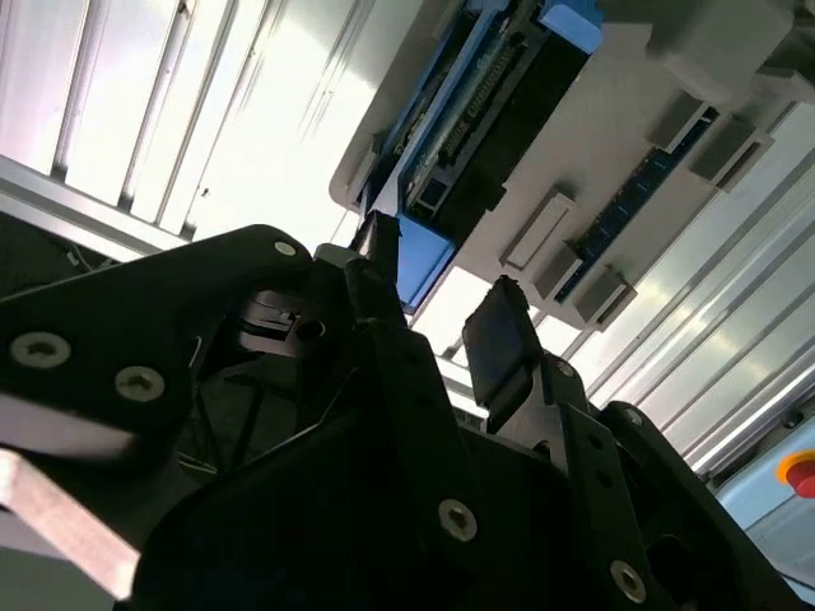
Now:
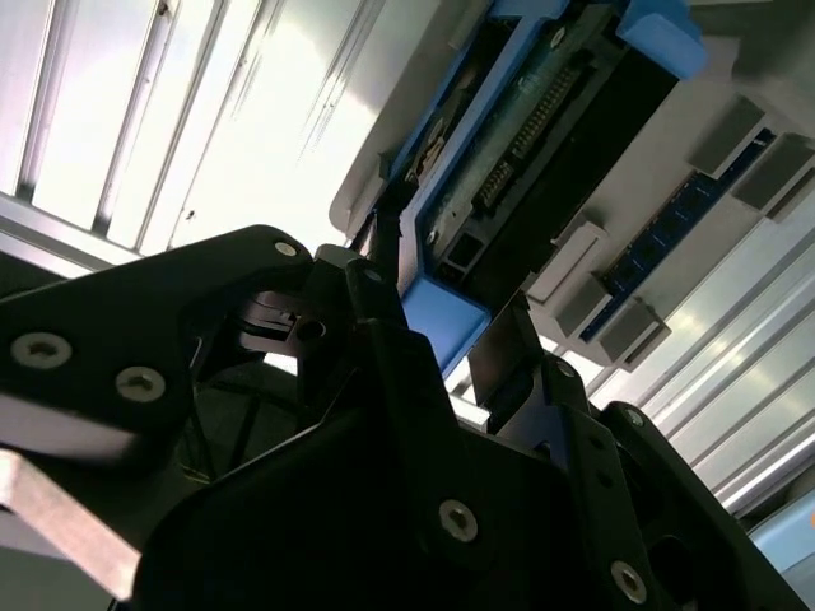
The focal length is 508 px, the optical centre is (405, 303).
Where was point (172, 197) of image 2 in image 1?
[189, 177]
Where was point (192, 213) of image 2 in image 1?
[207, 190]
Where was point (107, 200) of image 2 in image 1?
[131, 179]
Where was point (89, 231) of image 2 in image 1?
[115, 206]
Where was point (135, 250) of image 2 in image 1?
[155, 224]
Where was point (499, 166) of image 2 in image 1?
[458, 124]
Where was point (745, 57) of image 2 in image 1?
[654, 39]
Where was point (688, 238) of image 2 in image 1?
[651, 209]
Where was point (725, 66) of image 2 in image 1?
[639, 47]
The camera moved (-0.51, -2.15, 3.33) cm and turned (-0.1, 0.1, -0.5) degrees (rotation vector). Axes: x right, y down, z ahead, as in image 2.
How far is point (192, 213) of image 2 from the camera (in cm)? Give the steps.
Same point in image 1: (207, 190)
Lens distortion: small
With the camera's turn undone = (207, 190) rotated by (0.1, -0.1, 0.5) degrees = (207, 187)
Disparity in y = 187 - 213 = -26 px
Pixels from centre = 187 - 303 = -116 px
Depth = (focal length * move down - pixels from centre * move ahead) / disparity = (508 * (-2.15) - (-116) * 3.33) / (-26) = (-1092.2 - (-386.28)) / (-26) = -705.92 / (-26) = 27.2 cm
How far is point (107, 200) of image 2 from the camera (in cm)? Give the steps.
Same point in image 1: (131, 179)
Lens distortion: small
With the camera's turn undone = (131, 179) rotated by (0.1, -0.1, 0.5) degrees = (131, 176)
Disparity in x = 131 - 107 = 24 px
Pixels from centre = 131 - 405 = -274 px
Depth = (focal length * move right - pixels from centre * move ahead) / disparity = (508 * (-0.51) - (-274) * 3.33) / 24 = (-259.08 - (-912.42)) / 24 = 653.34 / 24 = 27.2 cm
